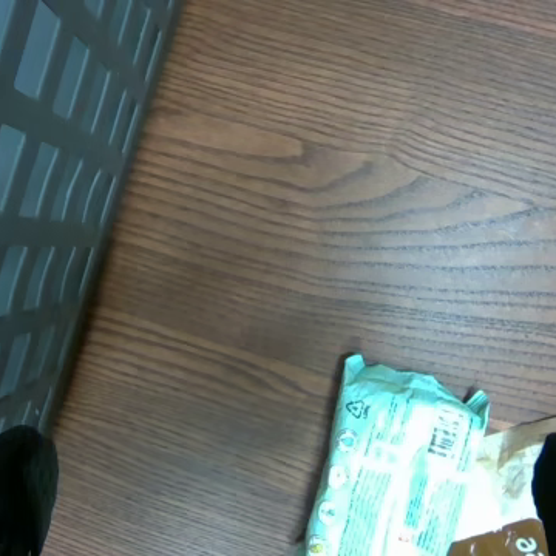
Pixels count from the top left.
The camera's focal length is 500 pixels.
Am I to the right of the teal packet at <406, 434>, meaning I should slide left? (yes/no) No.
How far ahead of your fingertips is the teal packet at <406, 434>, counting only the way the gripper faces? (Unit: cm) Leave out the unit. 12.5
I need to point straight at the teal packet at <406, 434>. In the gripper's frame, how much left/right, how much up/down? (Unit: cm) right 6.2 and down 11.3
